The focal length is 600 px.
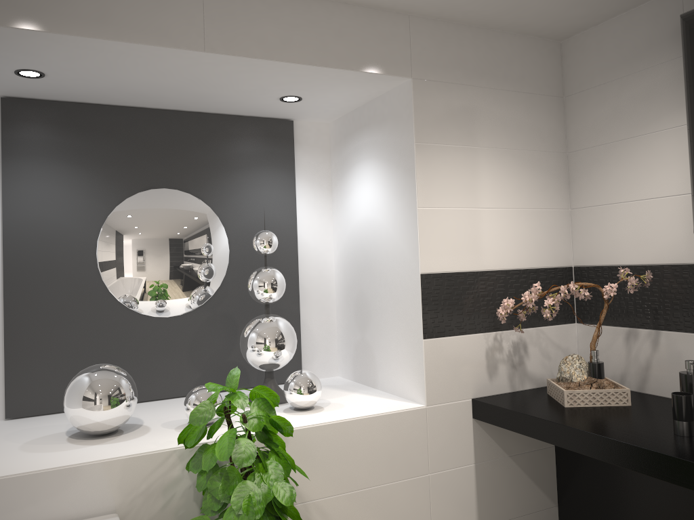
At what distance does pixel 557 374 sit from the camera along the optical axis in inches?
113

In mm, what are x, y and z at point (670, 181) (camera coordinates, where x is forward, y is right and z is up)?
(2487, 1340, 245)

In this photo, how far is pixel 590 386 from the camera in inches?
96.7

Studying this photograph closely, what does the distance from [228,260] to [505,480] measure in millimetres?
1662

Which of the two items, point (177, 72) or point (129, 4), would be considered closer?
point (129, 4)

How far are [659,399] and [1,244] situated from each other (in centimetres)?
287

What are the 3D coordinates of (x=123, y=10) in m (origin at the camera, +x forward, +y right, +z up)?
(2.07, -0.77, 0.79)

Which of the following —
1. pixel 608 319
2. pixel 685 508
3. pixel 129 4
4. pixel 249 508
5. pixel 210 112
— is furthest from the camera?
pixel 210 112

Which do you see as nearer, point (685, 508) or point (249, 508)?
point (249, 508)

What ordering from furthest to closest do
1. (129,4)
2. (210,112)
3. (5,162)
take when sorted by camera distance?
(210,112) → (5,162) → (129,4)

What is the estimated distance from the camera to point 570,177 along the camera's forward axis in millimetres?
2958

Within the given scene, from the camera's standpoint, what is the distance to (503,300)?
2.59 meters

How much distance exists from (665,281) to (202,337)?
82.9 inches

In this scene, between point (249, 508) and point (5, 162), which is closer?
point (249, 508)

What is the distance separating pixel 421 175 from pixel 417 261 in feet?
1.21

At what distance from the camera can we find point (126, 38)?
81.3 inches

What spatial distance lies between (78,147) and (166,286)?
749mm

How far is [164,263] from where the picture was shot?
2823 millimetres

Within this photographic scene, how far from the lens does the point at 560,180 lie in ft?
9.66

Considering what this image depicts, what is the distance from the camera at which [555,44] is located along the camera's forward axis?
117 inches

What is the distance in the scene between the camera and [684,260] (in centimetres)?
244

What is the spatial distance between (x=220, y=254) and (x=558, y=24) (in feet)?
6.37

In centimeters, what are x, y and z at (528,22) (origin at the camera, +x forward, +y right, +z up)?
(274, 83, 100)
